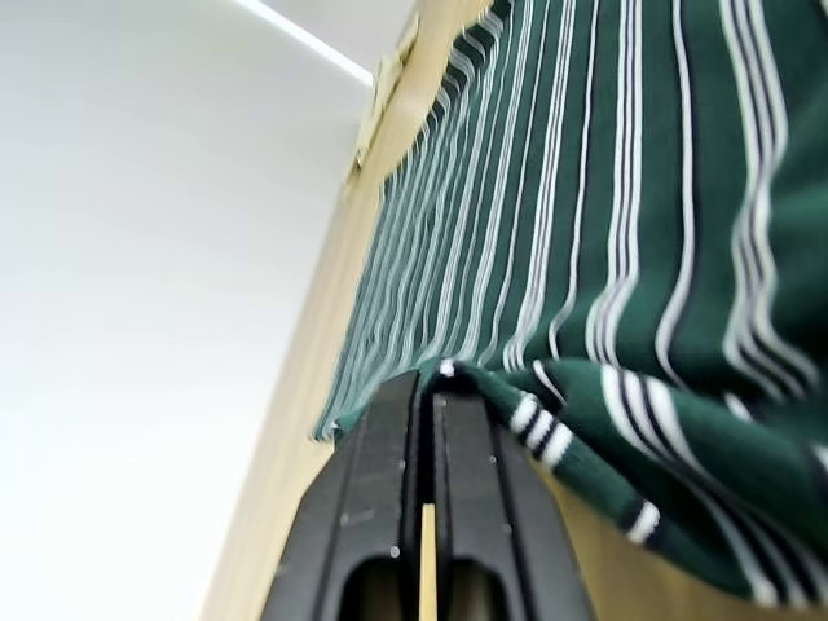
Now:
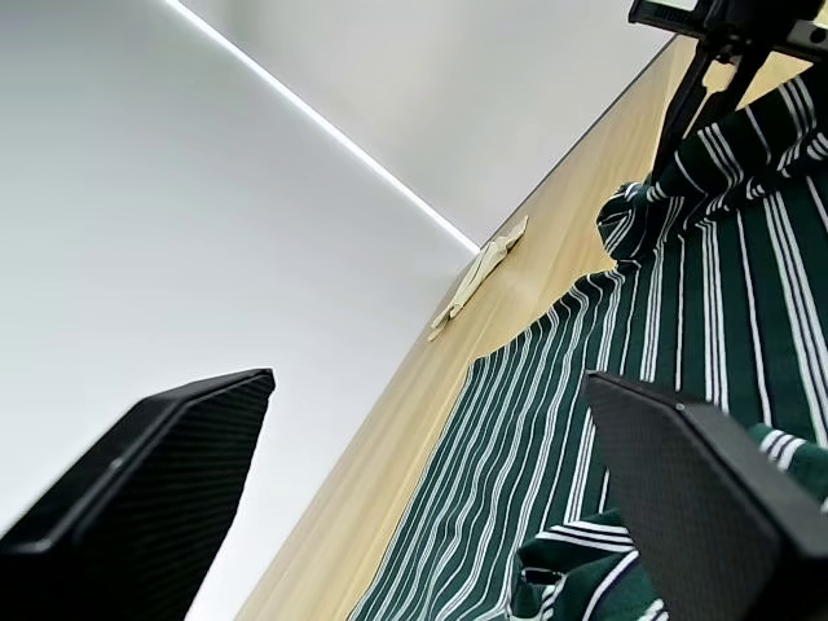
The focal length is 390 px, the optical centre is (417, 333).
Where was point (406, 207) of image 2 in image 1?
[278, 43]
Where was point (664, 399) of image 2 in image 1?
on the gripper
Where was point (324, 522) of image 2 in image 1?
[283, 393]
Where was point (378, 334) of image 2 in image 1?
[288, 205]
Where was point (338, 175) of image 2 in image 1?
[178, 13]
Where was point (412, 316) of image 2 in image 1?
[320, 178]
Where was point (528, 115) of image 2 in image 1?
out of view
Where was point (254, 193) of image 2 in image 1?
[77, 59]
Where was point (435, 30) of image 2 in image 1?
out of view
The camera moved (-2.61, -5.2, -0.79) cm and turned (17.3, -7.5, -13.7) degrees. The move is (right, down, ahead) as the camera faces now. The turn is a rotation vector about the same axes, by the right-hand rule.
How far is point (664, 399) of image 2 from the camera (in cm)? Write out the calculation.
In image 1: it moves with the camera, so can't triangulate
Depth by eye ≈ 7.0 cm
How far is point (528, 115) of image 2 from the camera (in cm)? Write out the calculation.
In image 1: out of view, so can't triangulate
Depth by eye ≈ 85.1 cm
